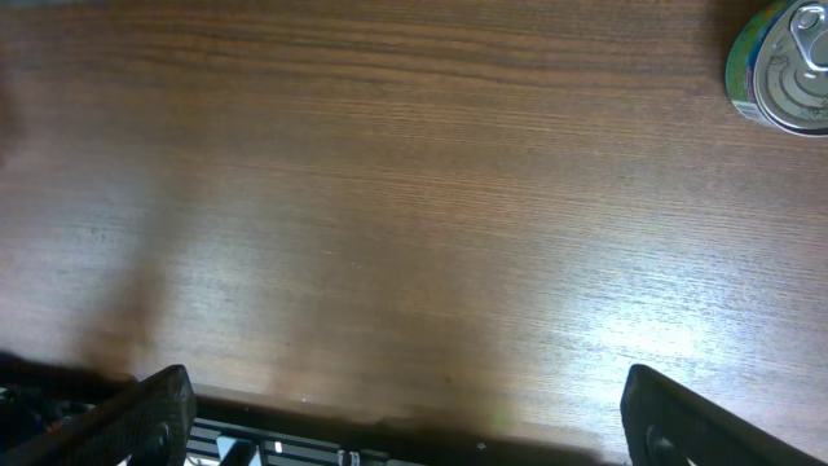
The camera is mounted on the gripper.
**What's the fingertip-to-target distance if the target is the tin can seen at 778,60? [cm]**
25.2 cm.

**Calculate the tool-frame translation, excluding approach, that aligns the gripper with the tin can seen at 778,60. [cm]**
Right 18.6 cm, up 6.3 cm.

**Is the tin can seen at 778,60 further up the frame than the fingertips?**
Yes.

